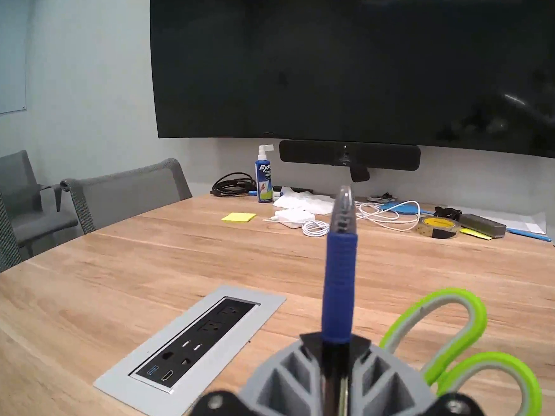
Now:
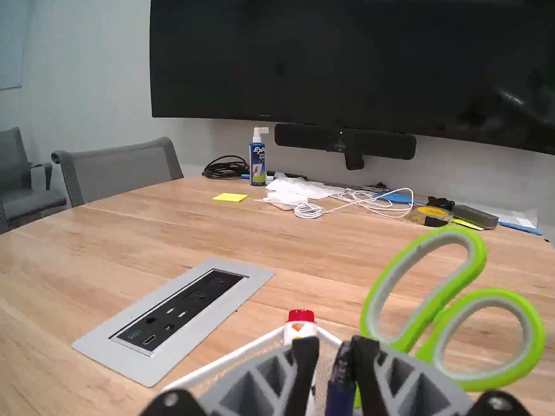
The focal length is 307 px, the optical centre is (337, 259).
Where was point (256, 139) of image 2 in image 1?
[262, 157]
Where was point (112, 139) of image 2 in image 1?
[120, 160]
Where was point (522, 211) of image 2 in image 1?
[530, 215]
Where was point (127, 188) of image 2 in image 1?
[137, 211]
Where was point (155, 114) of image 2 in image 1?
[161, 135]
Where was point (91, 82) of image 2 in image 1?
[95, 104]
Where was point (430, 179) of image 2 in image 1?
[436, 187]
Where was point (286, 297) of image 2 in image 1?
[298, 324]
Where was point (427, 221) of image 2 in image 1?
[435, 233]
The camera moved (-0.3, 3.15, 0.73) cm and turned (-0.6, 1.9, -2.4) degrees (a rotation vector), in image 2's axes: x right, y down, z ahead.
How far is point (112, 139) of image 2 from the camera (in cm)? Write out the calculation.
Match in image 1: (120, 160)
Lens distortion: too large to triangulate
Estimated depth ~ 138.1 cm
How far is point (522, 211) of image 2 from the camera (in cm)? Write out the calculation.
Match in image 1: (530, 215)
Lens distortion: too large to triangulate
Estimated depth ~ 100.5 cm
